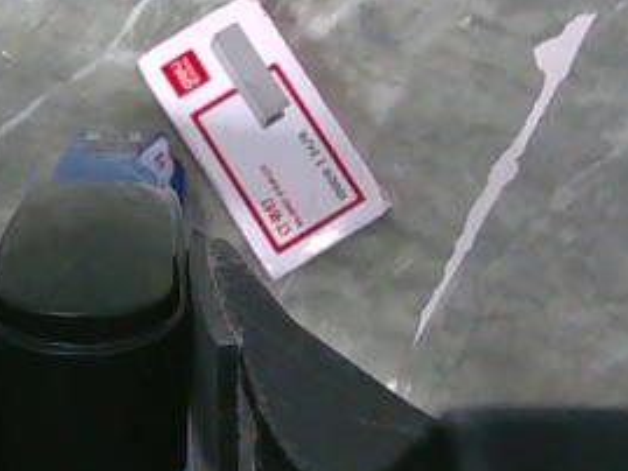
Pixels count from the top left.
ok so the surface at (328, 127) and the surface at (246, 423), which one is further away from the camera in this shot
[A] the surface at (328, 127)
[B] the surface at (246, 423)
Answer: [A] the surface at (328, 127)
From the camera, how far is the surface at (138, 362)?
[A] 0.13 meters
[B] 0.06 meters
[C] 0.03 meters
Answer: [A] 0.13 meters
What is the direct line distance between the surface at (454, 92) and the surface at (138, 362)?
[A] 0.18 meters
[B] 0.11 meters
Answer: [A] 0.18 meters
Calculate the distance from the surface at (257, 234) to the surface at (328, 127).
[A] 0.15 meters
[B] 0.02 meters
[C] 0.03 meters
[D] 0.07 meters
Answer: [C] 0.03 meters
